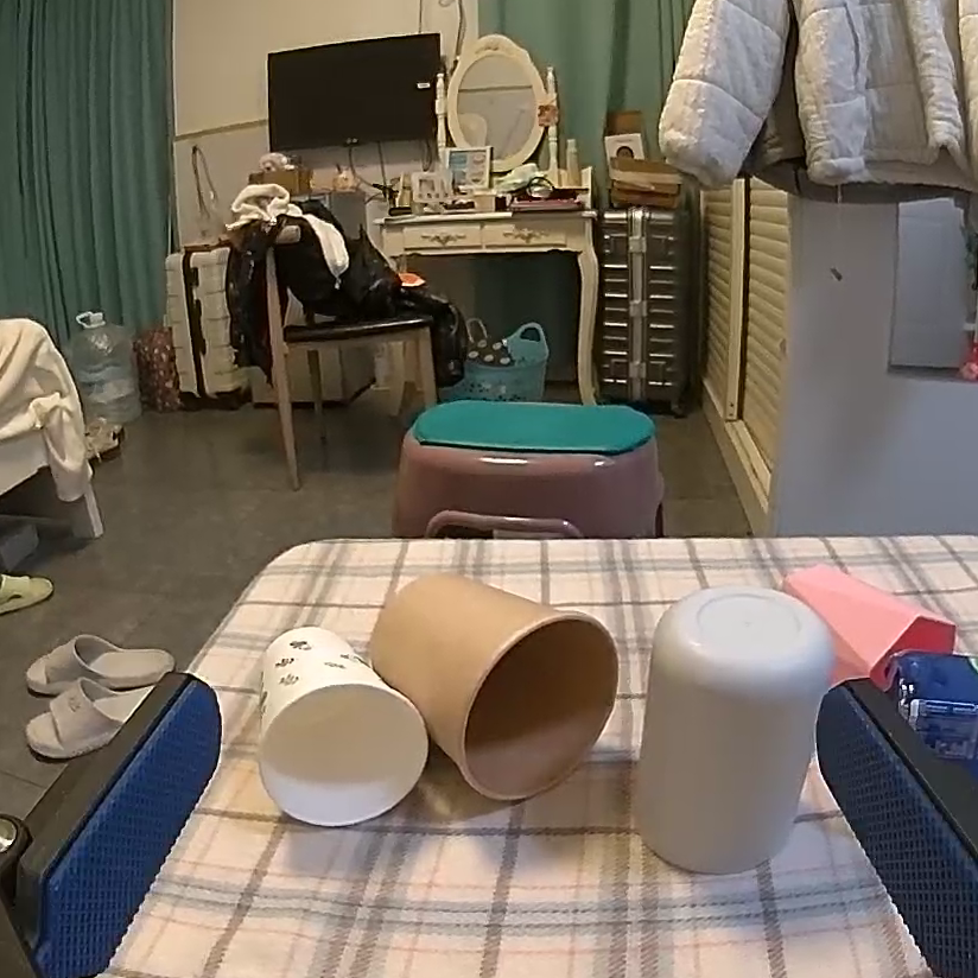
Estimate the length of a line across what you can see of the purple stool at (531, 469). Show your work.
Actual size ≈ 32.4 cm
Edges: (398, 468), (659, 470)
Size in the image = √((659 - 398)² + (470 - 468)²) = 261 px
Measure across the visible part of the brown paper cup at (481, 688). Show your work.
Actual size ≈ 11.4 cm
Edges: (369, 652), (603, 727)
Size in the image = √((603 - 369)² + (727 - 652)²) = 246 px
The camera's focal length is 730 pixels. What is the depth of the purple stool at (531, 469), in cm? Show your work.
Depth = focal length × actual size / size in the image = 730 × 32.4 / 261 = 90.6 cm
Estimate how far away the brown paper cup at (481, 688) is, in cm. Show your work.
Depth = focal length × actual size / size in the image = 730 × 11.4 / 246 = 33.8 cm
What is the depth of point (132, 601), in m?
1.418
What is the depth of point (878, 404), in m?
1.261
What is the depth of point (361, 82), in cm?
256.1
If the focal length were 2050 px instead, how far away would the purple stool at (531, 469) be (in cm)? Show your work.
Depth = focal length × actual size / size in the image = 2050 × 32.4 / 261 = 254.5 cm
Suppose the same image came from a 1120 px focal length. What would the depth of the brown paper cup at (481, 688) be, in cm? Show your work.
Depth = focal length × actual size / size in the image = 1120 × 11.4 / 246 = 51.9 cm
